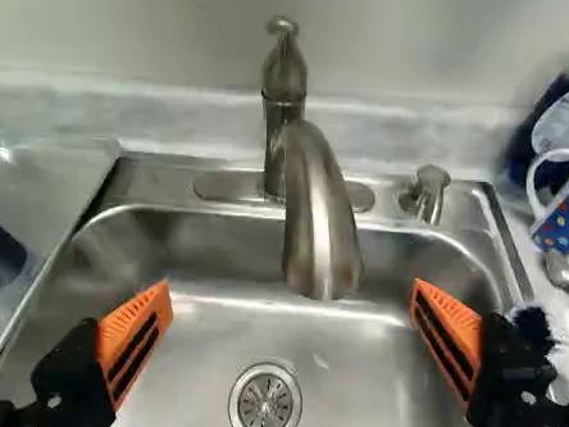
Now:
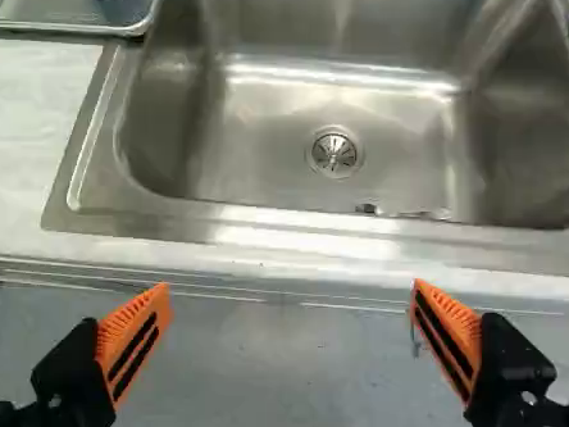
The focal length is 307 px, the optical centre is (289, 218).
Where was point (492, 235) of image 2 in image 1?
out of view
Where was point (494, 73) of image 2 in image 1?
hidden
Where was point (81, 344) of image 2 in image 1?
on the gripper
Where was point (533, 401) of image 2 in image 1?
on the gripper
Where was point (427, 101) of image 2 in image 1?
[374, 335]
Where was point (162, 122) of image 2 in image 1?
out of view
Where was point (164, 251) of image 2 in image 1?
out of view
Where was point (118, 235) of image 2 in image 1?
out of view
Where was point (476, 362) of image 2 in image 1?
on the gripper
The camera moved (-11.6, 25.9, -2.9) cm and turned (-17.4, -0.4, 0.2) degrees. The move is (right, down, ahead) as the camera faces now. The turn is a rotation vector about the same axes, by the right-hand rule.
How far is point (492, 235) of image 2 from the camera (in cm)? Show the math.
Match in image 1: out of view, so can't triangulate
Depth ≈ 30.5 cm
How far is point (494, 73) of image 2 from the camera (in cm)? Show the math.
Match in image 1: hidden, so can't triangulate
Depth ≈ 51.3 cm
